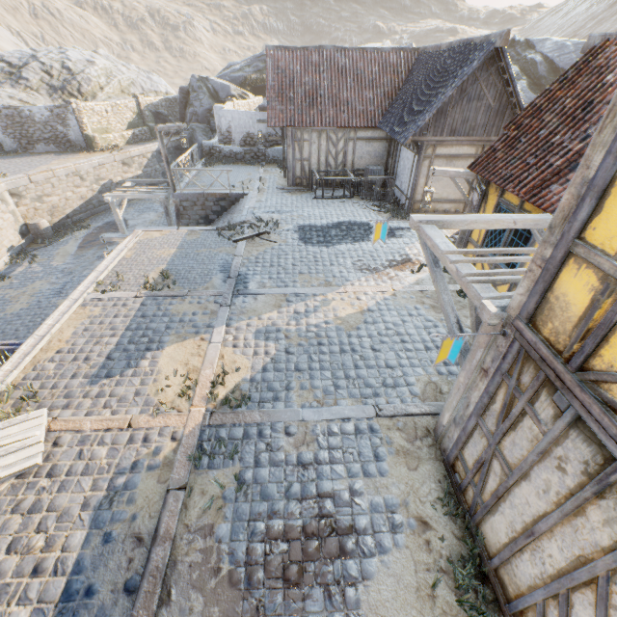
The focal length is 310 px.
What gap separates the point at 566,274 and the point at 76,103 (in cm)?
3111

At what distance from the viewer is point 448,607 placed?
147 inches

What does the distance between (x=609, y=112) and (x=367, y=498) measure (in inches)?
203

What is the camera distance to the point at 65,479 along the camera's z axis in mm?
4871

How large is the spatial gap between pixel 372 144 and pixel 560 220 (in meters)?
14.9

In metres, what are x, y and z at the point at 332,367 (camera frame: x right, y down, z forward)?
(0.52, 1.30, 6.74)

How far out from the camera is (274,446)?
209 inches

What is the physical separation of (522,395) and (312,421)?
346cm

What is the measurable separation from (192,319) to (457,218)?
6530 millimetres

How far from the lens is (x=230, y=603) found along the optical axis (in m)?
3.75

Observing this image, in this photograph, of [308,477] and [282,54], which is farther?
[282,54]

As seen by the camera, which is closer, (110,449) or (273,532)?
(273,532)

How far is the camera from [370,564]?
4062 millimetres

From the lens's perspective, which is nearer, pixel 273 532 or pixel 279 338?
pixel 273 532

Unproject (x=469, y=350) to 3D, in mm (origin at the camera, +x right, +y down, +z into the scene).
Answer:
(2246, 587, 4316)

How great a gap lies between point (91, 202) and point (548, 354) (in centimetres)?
2721

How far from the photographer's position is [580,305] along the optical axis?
2.59m

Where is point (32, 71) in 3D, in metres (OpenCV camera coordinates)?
(-24.29, -20.81, 27.12)

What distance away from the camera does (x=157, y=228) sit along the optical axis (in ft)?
41.0

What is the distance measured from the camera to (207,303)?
855 centimetres

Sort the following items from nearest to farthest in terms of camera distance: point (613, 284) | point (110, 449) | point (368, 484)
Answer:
point (613, 284)
point (368, 484)
point (110, 449)

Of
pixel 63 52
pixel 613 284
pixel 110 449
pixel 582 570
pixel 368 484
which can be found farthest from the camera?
pixel 63 52

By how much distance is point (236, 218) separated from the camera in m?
13.9
